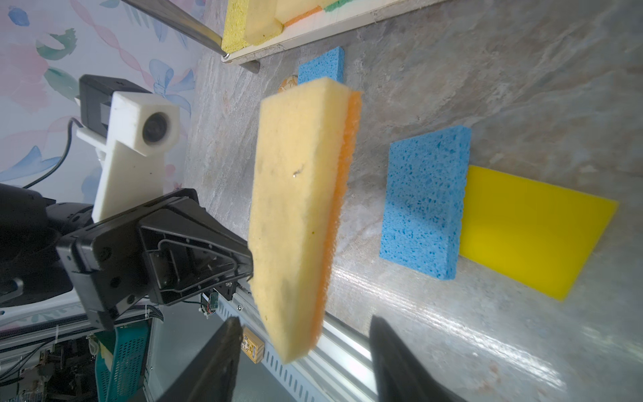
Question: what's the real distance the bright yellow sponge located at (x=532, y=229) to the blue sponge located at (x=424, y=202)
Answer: Roughly 0.073 m.

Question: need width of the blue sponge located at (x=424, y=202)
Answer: Roughly 0.073 m.

